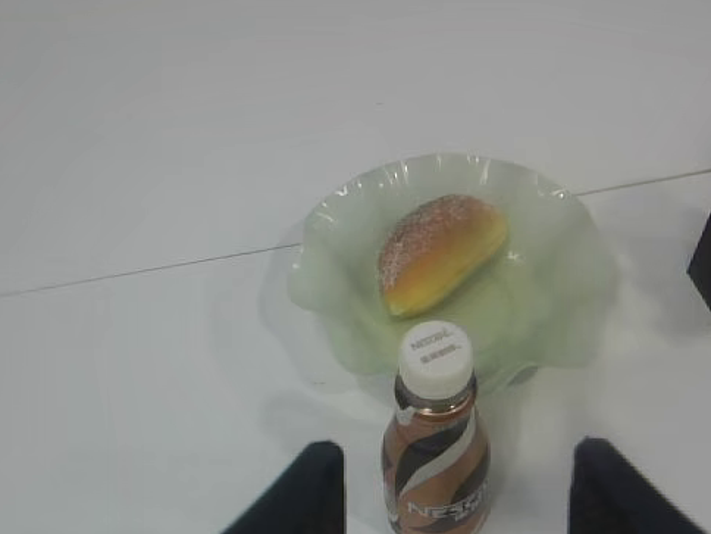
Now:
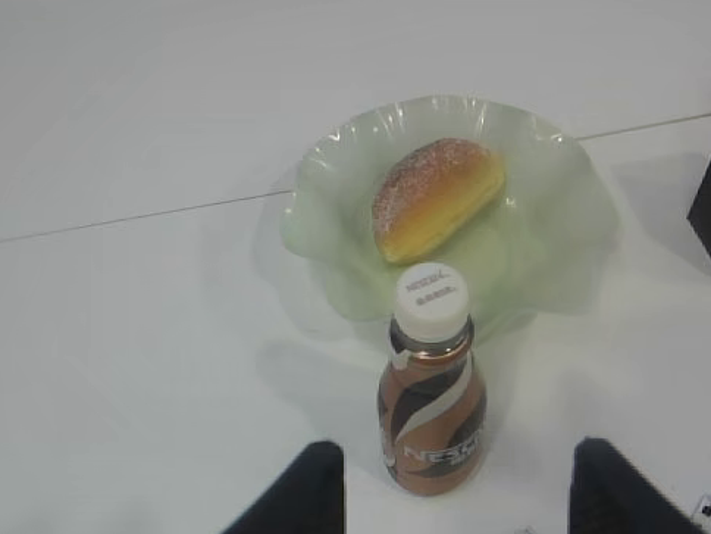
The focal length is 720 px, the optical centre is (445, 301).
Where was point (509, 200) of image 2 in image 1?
[511, 255]
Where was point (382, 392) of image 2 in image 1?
[386, 447]
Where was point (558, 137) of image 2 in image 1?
[560, 193]
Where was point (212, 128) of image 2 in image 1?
[222, 184]
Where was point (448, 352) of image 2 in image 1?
[452, 409]
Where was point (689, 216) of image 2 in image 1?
[689, 271]
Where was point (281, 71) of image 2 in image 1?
[290, 128]
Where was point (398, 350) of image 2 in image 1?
[403, 407]
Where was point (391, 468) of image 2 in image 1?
[395, 524]
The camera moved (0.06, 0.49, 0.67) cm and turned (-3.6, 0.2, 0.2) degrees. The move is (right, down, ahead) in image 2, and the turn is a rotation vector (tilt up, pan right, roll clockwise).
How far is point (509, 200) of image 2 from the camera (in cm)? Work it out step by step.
Match in image 1: (511, 255)
Lens distortion: small
Corrected for the turn = (511, 255) rotated by (3.6, -0.2, -0.2) degrees = (509, 209)
Parallax in y = 209 - 200 = 9 px, too small to triangulate
Estimated depth ≈ 53.8 cm
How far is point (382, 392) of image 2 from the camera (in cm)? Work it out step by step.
Match in image 1: (386, 447)
Lens distortion: small
Corrected for the turn = (386, 447) rotated by (3.6, -0.2, -0.2) degrees = (385, 401)
Parallax in y = 401 - 392 = 9 px, too small to triangulate
Estimated depth ≈ 35.4 cm
